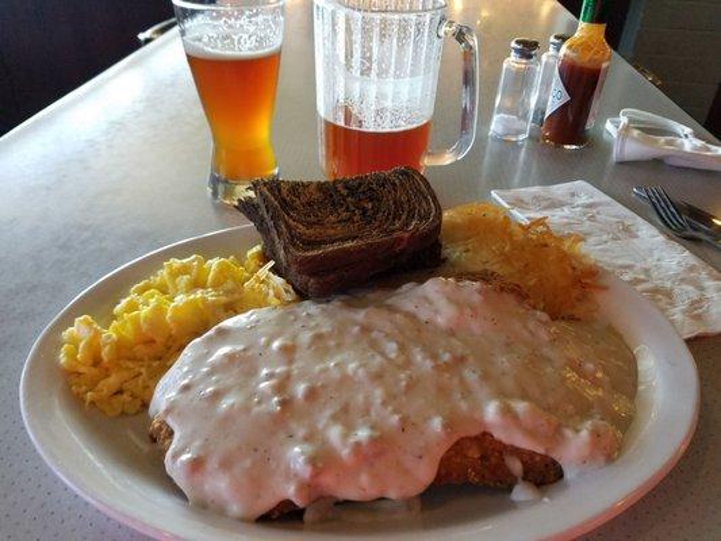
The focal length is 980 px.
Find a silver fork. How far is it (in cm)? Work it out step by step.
Pixel: (674, 217)
Edges: (643, 188), (720, 246)
Apparent span = √((720 - 643)² + (246 - 188)²) = 96 px
Physical span ≈ 6.7 cm
Depth = focal length · physical span / apparent span = 980 · 6.7 / 96 = 68.4 cm
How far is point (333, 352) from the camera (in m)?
0.48
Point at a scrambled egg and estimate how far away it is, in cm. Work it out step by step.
Pixel: (163, 325)
Edges: (71, 384), (271, 263)
Apparent span = √((271 - 71)² + (384 - 263)²) = 234 px
Physical span ≈ 12.4 cm
Depth = focal length · physical span / apparent span = 980 · 12.4 / 234 = 51.9 cm
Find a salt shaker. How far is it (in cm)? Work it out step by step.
Pixel: (516, 92)
Edges: (506, 139), (525, 38)
Apparent span = √((525 - 506)² + (139 - 38)²) = 103 px
Physical span ≈ 8.6 cm
Depth = focal length · physical span / apparent span = 980 · 8.6 / 103 = 81.8 cm
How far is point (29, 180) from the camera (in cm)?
72.4
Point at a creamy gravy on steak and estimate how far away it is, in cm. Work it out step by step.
Pixel: (386, 392)
Edges: (154, 413), (633, 364)
Apparent span = √((633 - 154)² + (413 - 364)²) = 481 px
Physical span ≈ 22.9 cm
Depth = focal length · physical span / apparent span = 980 · 22.9 / 481 = 46.7 cm
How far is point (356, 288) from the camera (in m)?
0.55
